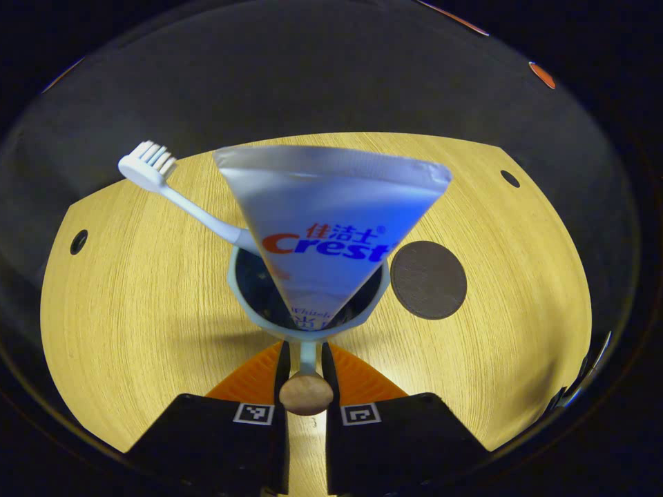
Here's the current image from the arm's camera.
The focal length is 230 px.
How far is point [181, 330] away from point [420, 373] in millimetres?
approximately 317 mm
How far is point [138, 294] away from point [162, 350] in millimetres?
approximately 111 mm
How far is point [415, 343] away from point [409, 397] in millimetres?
approximately 200 mm
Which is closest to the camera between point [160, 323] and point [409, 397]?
point [409, 397]
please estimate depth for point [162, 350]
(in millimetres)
approximately 204 mm
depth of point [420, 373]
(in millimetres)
approximately 221 mm
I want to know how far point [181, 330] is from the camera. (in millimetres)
approximately 225 mm
